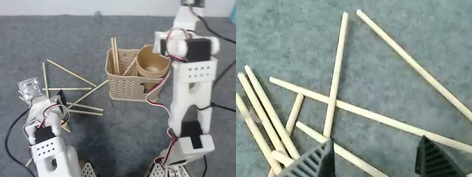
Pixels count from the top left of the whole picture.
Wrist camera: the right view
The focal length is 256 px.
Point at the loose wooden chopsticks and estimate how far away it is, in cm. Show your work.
Location: (336, 79)
Edges: (326, 136), (345, 12)
Size in pixels = sqrt((345 - 326)**2 + (136 - 12)**2) = 125 px
Actual size ~ 9.0 cm
Distance = focal length * actual size / size in pixels = 256 * 9.0 / 125 = 18.4 cm
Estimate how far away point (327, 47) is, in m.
0.184
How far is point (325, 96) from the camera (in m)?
0.172
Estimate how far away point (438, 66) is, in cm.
18.0
